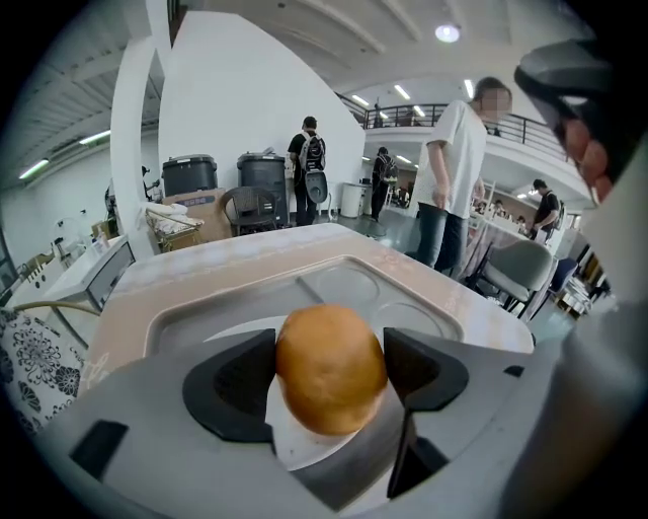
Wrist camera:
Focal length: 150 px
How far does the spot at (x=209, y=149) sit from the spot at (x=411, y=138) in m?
approx. 5.06 m
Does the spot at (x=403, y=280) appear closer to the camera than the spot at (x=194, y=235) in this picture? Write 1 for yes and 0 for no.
1
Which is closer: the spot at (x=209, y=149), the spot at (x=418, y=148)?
the spot at (x=209, y=149)
